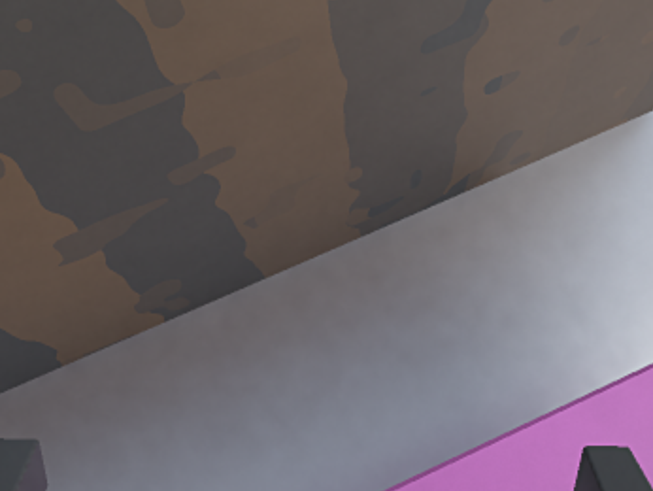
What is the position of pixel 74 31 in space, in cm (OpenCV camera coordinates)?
(-17.5, -14.9, 51.3)

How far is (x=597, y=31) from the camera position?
0.849 metres

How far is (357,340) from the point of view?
1086mm

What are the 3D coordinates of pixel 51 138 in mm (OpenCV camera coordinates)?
(-225, -87, 612)

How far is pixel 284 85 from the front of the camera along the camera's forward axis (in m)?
0.683

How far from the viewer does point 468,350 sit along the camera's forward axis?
1072 mm

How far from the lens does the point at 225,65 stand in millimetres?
619

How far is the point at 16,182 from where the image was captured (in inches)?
25.43

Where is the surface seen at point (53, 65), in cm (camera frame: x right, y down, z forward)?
(-19.7, -13.0, 53.5)

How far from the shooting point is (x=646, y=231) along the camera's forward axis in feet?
3.652

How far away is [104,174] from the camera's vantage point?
2.274 ft

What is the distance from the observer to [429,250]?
3.687 ft
